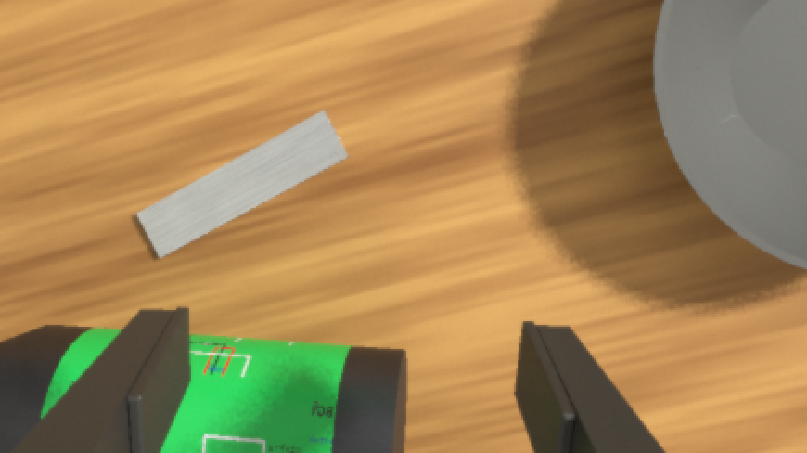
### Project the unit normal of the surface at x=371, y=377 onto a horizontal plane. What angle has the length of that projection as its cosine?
29°

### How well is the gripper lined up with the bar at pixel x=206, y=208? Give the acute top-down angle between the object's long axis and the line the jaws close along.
31°

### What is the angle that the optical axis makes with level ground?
82°

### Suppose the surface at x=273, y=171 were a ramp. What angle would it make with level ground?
0°

